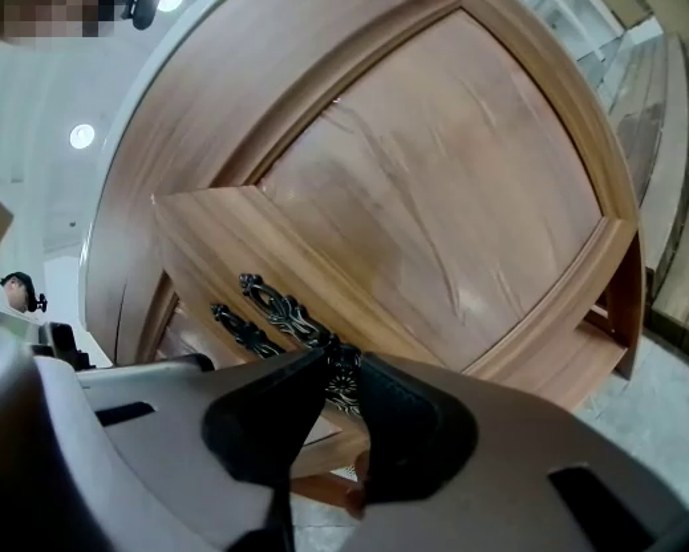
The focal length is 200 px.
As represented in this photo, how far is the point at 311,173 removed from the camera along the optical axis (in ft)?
0.470

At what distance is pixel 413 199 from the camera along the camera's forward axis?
14.3 cm

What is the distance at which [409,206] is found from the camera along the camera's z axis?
0.474 ft

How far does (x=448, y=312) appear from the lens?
162 mm
